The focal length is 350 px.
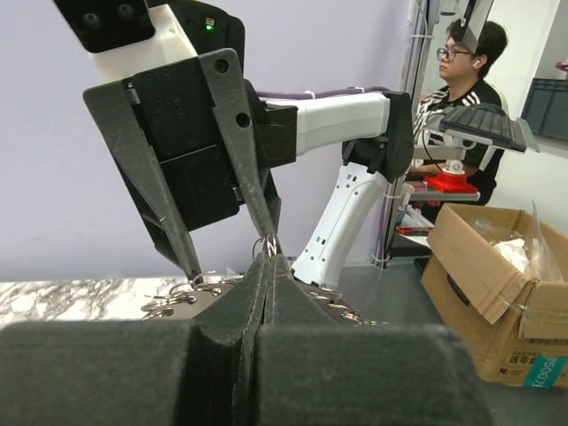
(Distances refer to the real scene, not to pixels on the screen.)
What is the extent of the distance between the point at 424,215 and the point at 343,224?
3.382 feet

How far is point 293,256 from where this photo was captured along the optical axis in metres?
0.87

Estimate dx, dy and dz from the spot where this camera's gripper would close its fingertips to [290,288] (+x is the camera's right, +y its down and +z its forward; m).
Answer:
(0.008, 0.002, -0.048)

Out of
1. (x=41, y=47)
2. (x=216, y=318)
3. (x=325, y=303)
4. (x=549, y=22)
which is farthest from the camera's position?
(x=549, y=22)

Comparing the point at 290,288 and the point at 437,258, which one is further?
the point at 437,258

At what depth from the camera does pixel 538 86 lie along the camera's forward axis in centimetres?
224.3

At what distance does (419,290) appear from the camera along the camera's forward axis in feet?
2.54

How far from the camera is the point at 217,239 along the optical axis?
809 millimetres

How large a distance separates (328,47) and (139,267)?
627 millimetres

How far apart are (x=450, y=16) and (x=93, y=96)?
0.71 m

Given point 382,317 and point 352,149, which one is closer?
point 352,149

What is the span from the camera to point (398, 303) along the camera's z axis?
0.73 metres

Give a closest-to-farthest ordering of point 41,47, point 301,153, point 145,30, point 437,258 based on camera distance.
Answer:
point 145,30, point 301,153, point 41,47, point 437,258

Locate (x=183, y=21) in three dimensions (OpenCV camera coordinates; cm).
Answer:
(-7.5, -14.3, 25.2)

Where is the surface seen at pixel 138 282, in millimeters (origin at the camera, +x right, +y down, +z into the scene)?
(-318, 141, 745)

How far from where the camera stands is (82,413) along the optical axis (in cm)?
2.9

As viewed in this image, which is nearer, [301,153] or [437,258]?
[301,153]

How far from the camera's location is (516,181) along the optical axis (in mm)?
2397

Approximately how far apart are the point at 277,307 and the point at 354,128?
382 mm

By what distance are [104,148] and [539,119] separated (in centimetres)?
259.3

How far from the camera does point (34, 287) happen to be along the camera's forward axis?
27.62 inches

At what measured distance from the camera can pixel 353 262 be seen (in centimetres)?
86.5

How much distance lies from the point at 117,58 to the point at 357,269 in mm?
737

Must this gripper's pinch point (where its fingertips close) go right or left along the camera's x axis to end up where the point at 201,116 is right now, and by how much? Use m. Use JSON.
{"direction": "left", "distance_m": 0.043}

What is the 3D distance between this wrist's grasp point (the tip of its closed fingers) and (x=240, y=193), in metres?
0.09

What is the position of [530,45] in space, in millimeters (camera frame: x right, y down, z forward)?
(1601, -1126, 2256)

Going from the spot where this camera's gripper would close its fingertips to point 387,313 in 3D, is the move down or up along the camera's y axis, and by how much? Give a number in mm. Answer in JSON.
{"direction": "down", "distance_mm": 176}
